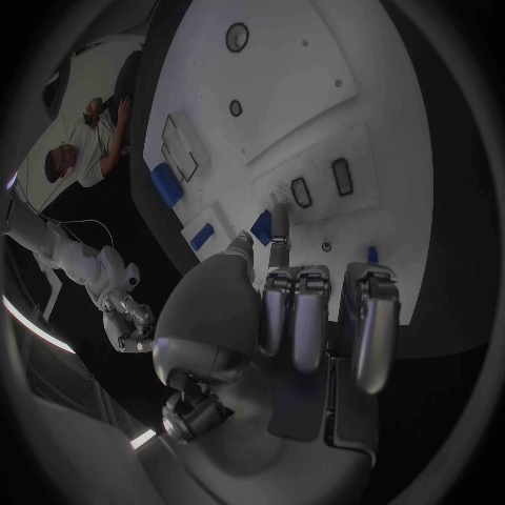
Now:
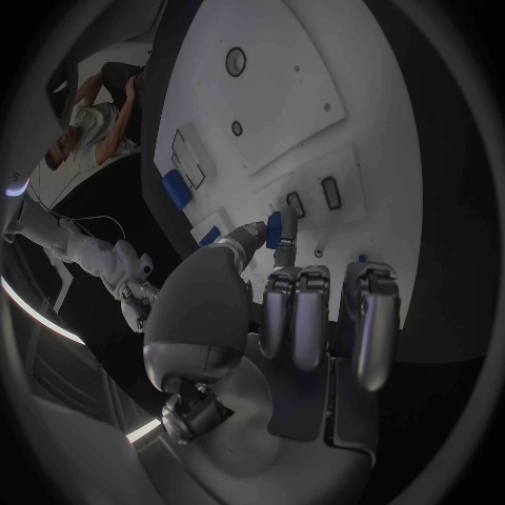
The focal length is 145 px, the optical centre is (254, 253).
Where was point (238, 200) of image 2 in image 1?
[234, 192]
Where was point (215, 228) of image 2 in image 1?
[208, 226]
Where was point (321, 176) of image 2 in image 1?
[331, 158]
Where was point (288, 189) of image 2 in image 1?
[293, 175]
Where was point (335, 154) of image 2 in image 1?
[347, 133]
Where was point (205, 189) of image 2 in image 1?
[198, 183]
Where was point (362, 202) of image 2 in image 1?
[375, 186]
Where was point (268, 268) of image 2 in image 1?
[265, 268]
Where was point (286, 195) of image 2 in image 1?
[291, 181]
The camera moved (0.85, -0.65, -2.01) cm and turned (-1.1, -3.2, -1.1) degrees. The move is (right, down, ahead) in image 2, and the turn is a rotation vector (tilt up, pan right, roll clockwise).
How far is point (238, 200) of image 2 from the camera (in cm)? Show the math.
Match in image 1: (234, 192)
Lens distortion: too large to triangulate
Estimated depth ≈ 19.7 cm
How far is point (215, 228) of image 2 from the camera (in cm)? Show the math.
Match in image 1: (208, 226)
Lens distortion: too large to triangulate
Estimated depth ≈ 24.5 cm
